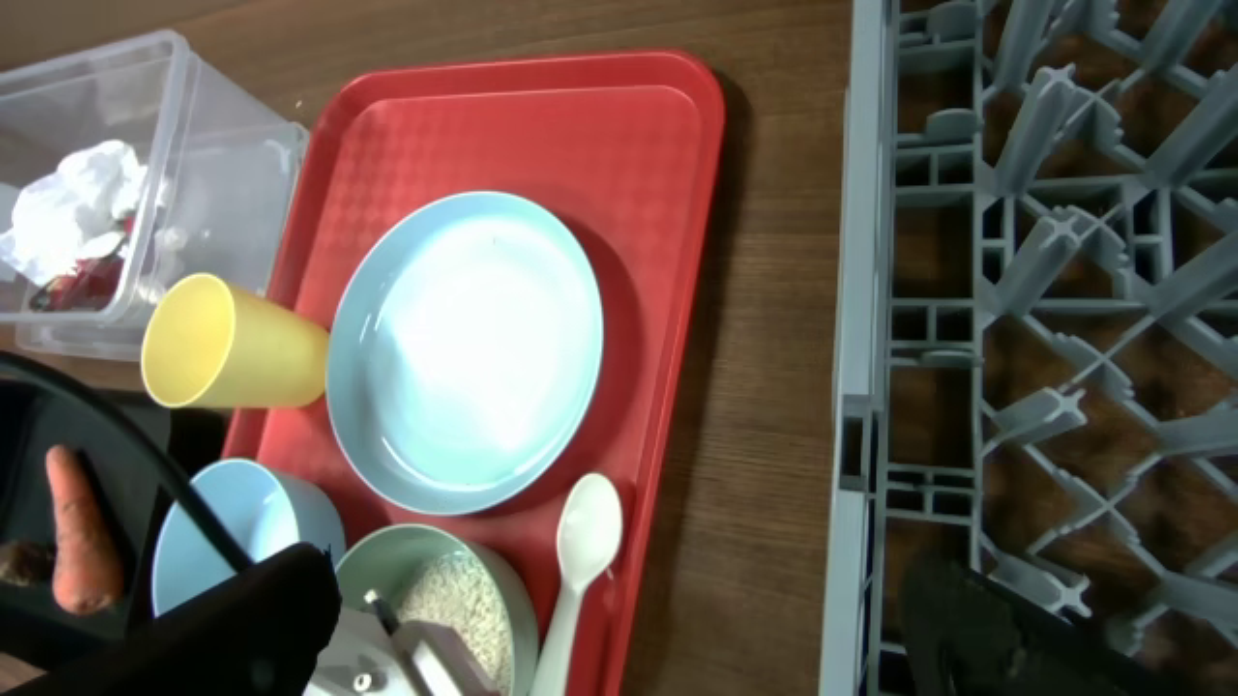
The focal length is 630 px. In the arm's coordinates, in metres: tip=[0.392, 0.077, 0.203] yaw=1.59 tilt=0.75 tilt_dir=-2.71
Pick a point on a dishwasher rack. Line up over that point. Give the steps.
Dishwasher rack: pixel (1163, 271)
Going straight down, the gripper lands at: (776, 526)
Error right in the picture ≈ 0.153 m
Error up in the picture ≈ 0.096 m
Picture right, in the arm's axes = (cos(yaw), sin(yaw)) = (cos(1.59), sin(1.59)) = (-0.019, 1.000)
Picture up, in the arm's axes = (-sin(yaw), cos(yaw)) = (-1.000, -0.019)
Move = error right × picture right + error up × picture up = 0.153 × (-0.019, 1.000) + 0.096 × (-1.000, -0.019) = (-0.099, 0.151) m
Goal = tip + move = (0.392, 0.077) + (-0.099, 0.151) = (0.293, 0.228) m
Distance to move = √((-0.099)² + 0.151²) = 0.181 m
Lined up before moving (within 0.02 m)? 0.181 ≥ 0.02, so no
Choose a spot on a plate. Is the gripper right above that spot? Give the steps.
Plate: pixel (467, 331)
Going straight down, the gripper lands at: (776, 526)
Error right in the picture ≈ -0.172 m
Error up in the picture ≈ 0.108 m
Picture right, in the arm's axes = (cos(yaw), sin(yaw)) = (cos(1.59), sin(1.59)) = (-0.019, 1.000)
Picture up, in the arm's axes = (-sin(yaw), cos(yaw)) = (-1.000, -0.019)
Move = error right × picture right + error up × picture up = -0.172 × (-0.019, 1.000) + 0.108 × (-1.000, -0.019) = (-0.105, -0.174) m
Goal = tip + move = (0.392, 0.077) + (-0.105, -0.174) = (0.287, -0.097) m
Distance to move = √((-0.105)² + (-0.174)²) = 0.203 m
Lined up (within 0.02 m)? 0.203 ≥ 0.02, so no
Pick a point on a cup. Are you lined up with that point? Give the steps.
Cup: pixel (235, 354)
Going straight down, the gripper lands at: (776, 526)
Error right in the picture ≈ -0.269 m
Error up in the picture ≈ 0.085 m
Picture right, in the arm's axes = (cos(yaw), sin(yaw)) = (cos(1.59), sin(1.59)) = (-0.019, 1.000)
Picture up, in the arm's axes = (-sin(yaw), cos(yaw)) = (-1.000, -0.019)
Move = error right × picture right + error up × picture up = -0.269 × (-0.019, 1.000) + 0.085 × (-1.000, -0.019) = (-0.080, -0.271) m
Goal = tip + move = (0.392, 0.077) + (-0.080, -0.271) = (0.312, -0.194) m
Distance to move = √((-0.080)² + (-0.271)²) = 0.283 m
Lined up (within 0.02 m)? 0.283 ≥ 0.02, so no
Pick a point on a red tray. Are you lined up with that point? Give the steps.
Red tray: pixel (583, 132)
Going straight down, the gripper lands at: (776, 526)
Error right in the picture ≈ -0.099 m
Error up in the picture ≈ 0.224 m
Picture right, in the arm's axes = (cos(yaw), sin(yaw)) = (cos(1.59), sin(1.59)) = (-0.019, 1.000)
Picture up, in the arm's axes = (-sin(yaw), cos(yaw)) = (-1.000, -0.019)
Move = error right × picture right + error up × picture up = -0.099 × (-0.019, 1.000) + 0.224 × (-1.000, -0.019) = (-0.222, -0.103) m
Goal = tip + move = (0.392, 0.077) + (-0.222, -0.103) = (0.170, -0.026) m
Distance to move = √((-0.222)² + (-0.103)²) = 0.245 m
Lined up (within 0.02 m)? 0.245 ≥ 0.02, so no
